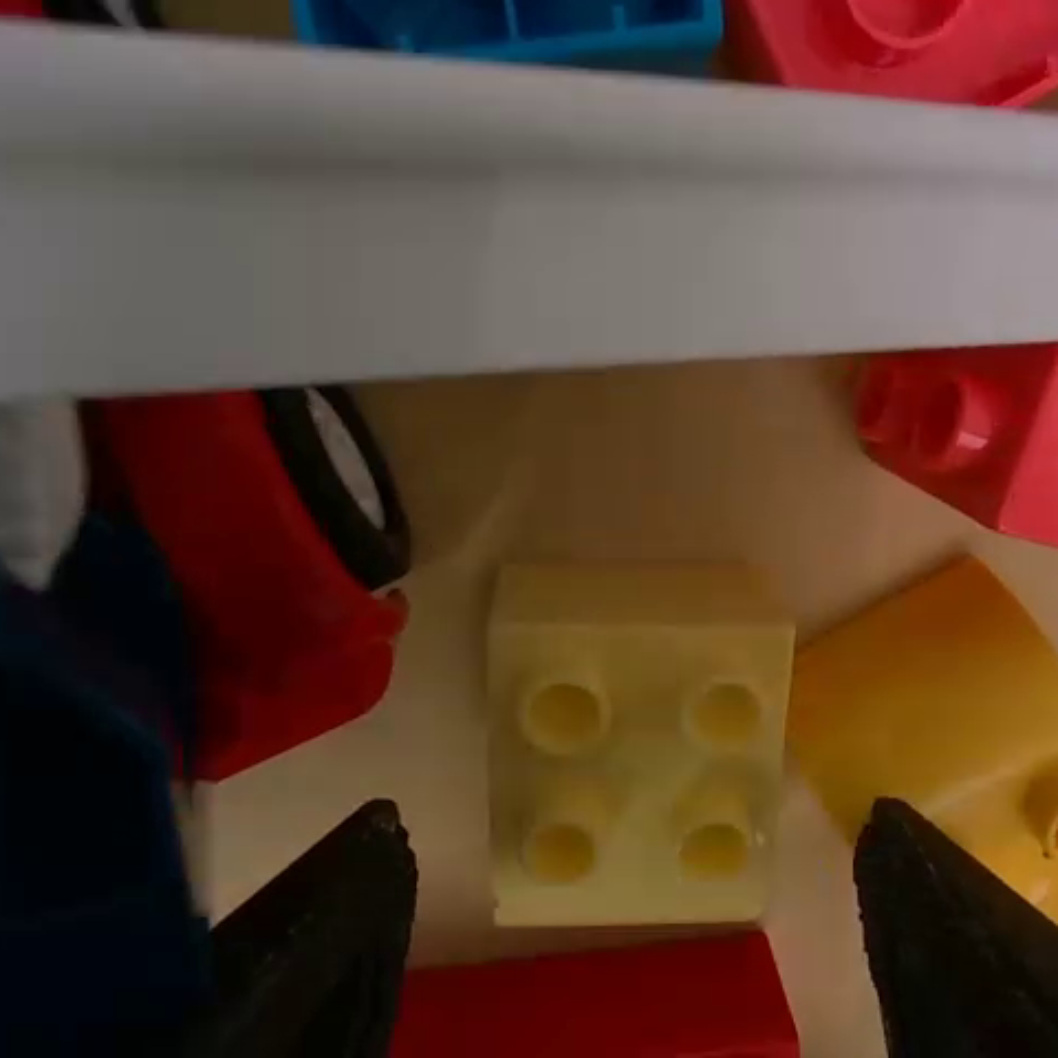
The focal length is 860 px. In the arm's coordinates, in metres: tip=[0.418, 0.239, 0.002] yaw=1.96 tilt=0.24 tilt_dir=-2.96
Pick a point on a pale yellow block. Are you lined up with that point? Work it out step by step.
Pale yellow block: pixel (638, 750)
Going straight down, the gripper lands at: (629, 848)
Offset right in the image ≈ 0.001 m
Offset up in the image ≈ 0.011 m
Image right, in the arm's axes = (cos(yaw), sin(yaw)) = (cos(1.96), sin(1.96)) = (-0.379, 0.925)
Image up, in the arm's axes = (-sin(yaw), cos(yaw)) = (-0.925, -0.379)
Move = offset right × image right + offset up × image up = 0.001 × (-0.379, 0.925) + 0.011 × (-0.925, -0.379) = (-0.011, -0.003) m
Goal = tip + move = (0.418, 0.239) + (-0.011, -0.003) = (0.407, 0.236) m
Distance to move = √((-0.011)² + (-0.003)²) = 0.011 m
Lined up (within 0.02 m)? 0.011 < 0.02, so yes
